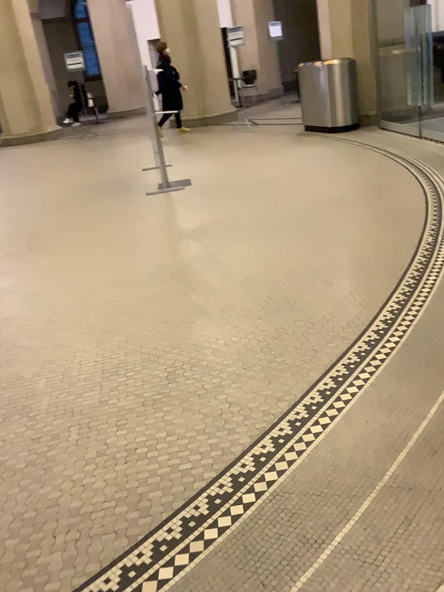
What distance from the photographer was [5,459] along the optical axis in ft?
8.08

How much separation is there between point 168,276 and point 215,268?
0.33 m

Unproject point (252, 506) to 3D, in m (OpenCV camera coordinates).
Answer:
(0.10, 0.69, 2.01)

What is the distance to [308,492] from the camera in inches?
79.9

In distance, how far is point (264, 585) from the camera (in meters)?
1.69

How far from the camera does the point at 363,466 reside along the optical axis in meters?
2.11

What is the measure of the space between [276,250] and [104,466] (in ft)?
8.18

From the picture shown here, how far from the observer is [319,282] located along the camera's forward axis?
12.4 feet

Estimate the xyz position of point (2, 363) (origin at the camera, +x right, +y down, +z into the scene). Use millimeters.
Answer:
(-1179, 365, 3342)

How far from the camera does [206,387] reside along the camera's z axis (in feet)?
9.11

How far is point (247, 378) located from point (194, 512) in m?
0.88

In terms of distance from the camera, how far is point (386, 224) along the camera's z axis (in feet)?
15.3

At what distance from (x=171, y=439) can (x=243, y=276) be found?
1814mm

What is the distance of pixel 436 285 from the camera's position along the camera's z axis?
11.5 ft

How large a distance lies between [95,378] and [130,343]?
14.7 inches

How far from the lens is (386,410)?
2401 mm

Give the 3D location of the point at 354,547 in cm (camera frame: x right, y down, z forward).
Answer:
(38, 72, 177)

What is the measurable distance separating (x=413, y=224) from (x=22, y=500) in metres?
3.44
